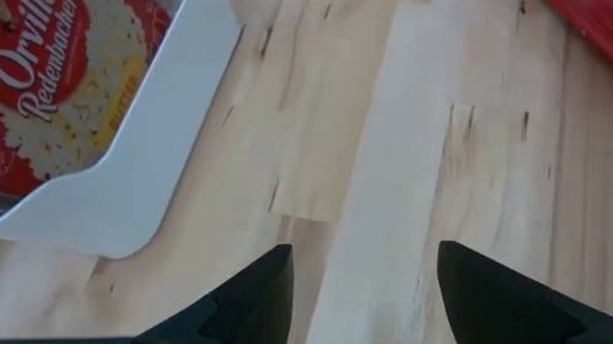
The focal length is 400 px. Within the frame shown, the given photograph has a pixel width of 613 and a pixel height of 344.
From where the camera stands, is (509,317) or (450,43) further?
(450,43)

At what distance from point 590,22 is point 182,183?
239mm

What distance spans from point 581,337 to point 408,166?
5.99 inches

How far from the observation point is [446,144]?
0.203 meters

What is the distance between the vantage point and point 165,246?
21.9cm

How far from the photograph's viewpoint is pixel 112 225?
0.193 meters

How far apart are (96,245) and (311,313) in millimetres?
111

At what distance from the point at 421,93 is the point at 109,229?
175mm

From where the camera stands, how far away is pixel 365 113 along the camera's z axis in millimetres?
225

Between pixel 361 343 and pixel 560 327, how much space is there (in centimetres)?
12.1

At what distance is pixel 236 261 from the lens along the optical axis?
7.99 inches

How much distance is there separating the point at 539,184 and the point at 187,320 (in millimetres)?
176

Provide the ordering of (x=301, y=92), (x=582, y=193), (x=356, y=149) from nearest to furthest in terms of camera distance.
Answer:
(x=582, y=193)
(x=356, y=149)
(x=301, y=92)

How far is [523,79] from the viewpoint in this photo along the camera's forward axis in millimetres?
208

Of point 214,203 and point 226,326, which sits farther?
point 214,203

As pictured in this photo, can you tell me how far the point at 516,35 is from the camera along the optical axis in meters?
0.222

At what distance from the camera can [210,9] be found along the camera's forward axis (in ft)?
0.784

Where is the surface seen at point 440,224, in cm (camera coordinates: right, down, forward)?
(6.4, 2.5, 18.5)

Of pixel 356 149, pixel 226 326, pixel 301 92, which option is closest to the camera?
pixel 226 326

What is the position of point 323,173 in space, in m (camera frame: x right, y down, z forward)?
(0.010, 0.001, 0.214)

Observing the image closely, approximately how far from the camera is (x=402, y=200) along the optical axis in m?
0.196

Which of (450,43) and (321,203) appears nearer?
(321,203)

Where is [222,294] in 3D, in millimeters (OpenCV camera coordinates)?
(-16, 23, 74)
